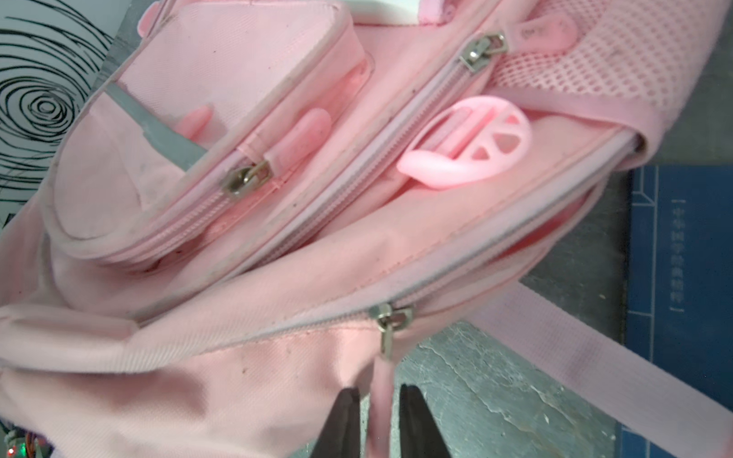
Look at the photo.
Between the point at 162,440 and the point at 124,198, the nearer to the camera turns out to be the point at 162,440.
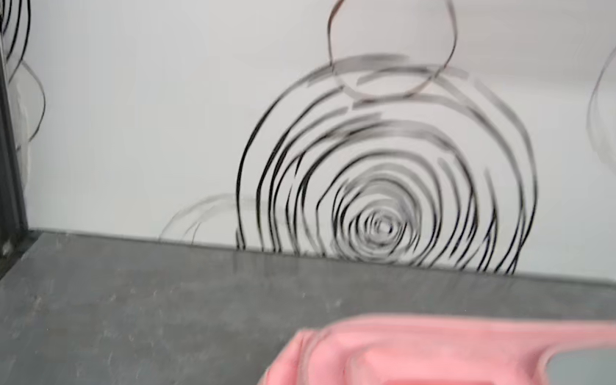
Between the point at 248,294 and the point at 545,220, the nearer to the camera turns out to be the point at 248,294.
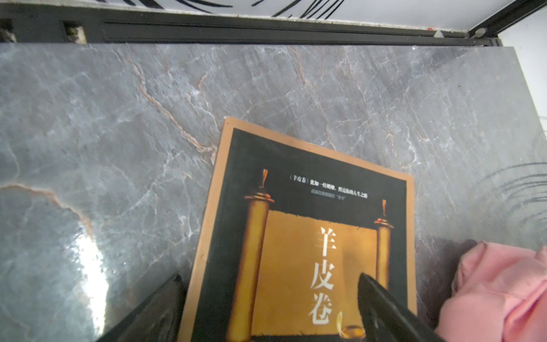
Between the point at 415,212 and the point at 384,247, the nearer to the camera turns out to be the point at 384,247.
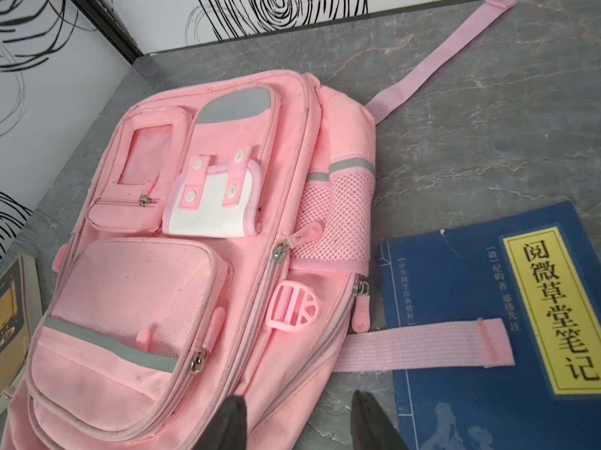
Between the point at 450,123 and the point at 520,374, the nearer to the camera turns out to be the point at 520,374.
